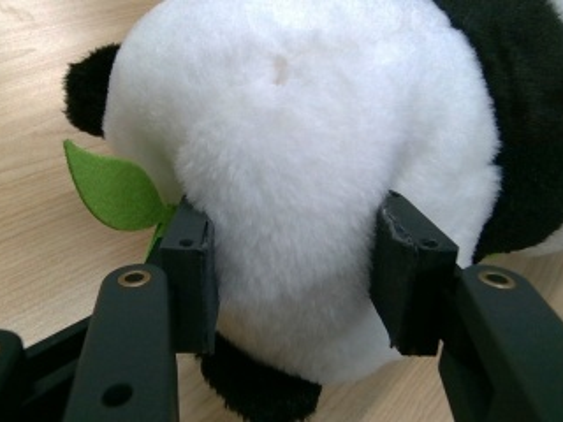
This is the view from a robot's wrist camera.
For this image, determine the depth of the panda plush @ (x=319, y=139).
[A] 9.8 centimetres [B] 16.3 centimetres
A

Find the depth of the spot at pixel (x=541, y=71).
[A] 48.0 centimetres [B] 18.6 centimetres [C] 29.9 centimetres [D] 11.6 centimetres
D

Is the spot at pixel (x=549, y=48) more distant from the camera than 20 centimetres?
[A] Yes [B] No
B

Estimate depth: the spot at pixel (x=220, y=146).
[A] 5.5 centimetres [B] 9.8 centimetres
B

